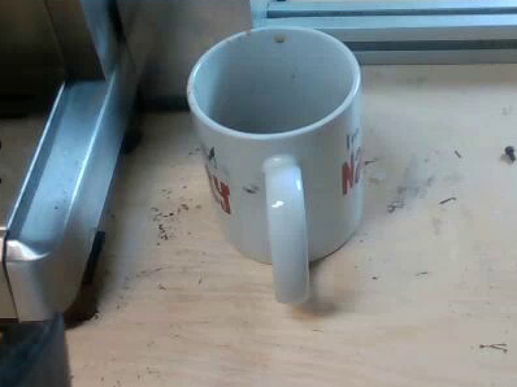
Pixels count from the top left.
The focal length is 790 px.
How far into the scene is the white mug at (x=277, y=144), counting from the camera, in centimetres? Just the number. 35.4
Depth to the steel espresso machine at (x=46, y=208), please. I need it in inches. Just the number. 15.2
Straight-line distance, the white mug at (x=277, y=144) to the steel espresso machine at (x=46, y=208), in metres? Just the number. 0.121
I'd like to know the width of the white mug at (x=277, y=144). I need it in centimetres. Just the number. 7.8
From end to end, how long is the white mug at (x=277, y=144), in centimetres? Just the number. 13.9
